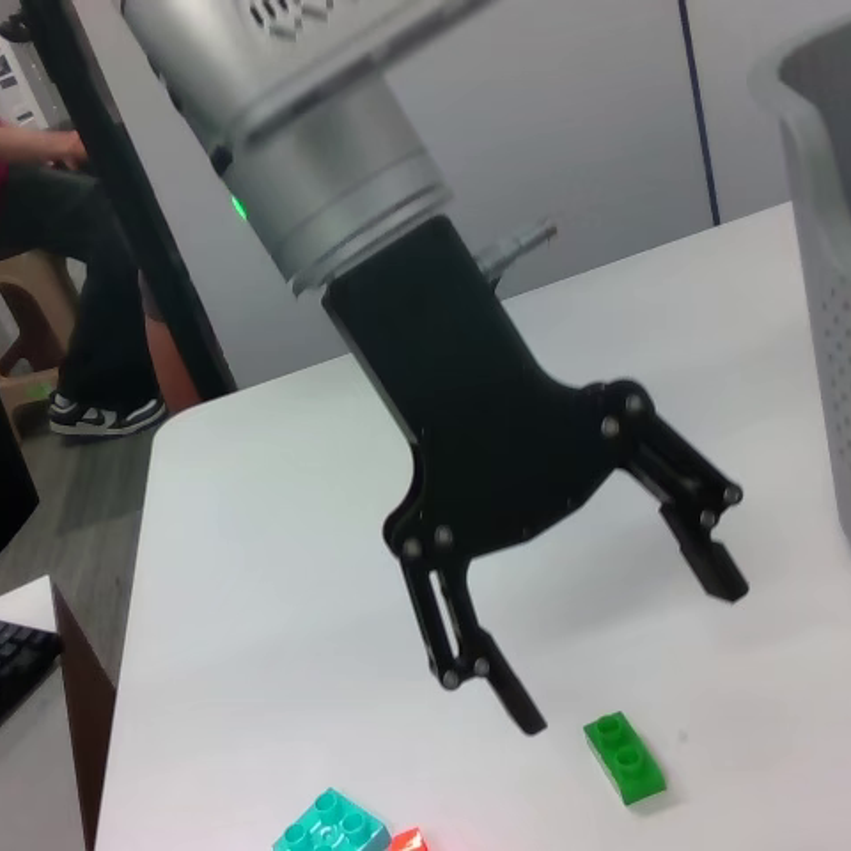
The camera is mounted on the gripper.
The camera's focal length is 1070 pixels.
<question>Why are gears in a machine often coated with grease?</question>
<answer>Grease reduces friction and wear between the gear teeth.</answer>
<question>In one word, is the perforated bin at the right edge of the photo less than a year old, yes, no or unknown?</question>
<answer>Unknown</answer>
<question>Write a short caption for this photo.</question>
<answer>Robot gripper above toy bricks on a table</answer>
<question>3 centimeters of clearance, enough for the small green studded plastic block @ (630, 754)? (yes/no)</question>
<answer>Yes.</answer>
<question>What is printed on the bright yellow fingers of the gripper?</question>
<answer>The gripper's fingers are black, not yellow.</answer>
